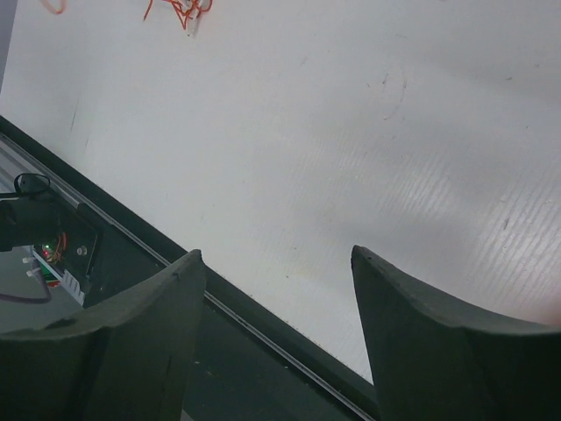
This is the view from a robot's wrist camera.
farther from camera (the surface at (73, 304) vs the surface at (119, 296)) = surface at (73, 304)
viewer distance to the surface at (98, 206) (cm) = 45.6
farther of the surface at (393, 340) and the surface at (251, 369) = surface at (251, 369)
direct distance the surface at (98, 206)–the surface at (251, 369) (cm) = 29.5
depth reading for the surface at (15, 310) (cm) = 55.2
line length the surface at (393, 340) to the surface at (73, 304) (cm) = 52.2
